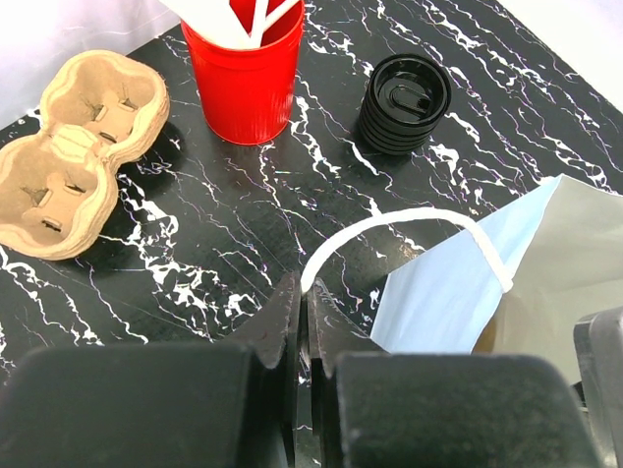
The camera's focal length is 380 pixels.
The spare cardboard carrier seen at (75, 149) nearer to the lens than the bag seen at (458, 292)? (yes/no)
no
distance from camera to the spot at pixel (578, 166)? Roughly is fine.
Around 51 cm.
How far away does the spot at pixel (247, 189) sit from the point where this was shot? Roughly is fine.
Roughly 44 cm from the viewpoint.
What's the camera's distance to the spot at pixel (260, 334)? Roughly is fine.
The depth is 9 cm.
The spot at pixel (464, 286) is it farther from camera than the spot at pixel (64, 39)? (yes/no)
no
